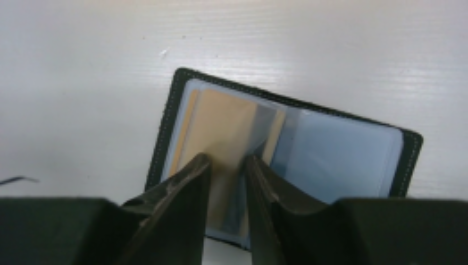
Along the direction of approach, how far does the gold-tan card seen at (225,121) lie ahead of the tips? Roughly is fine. 21 mm
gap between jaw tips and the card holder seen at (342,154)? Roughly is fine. 72 mm
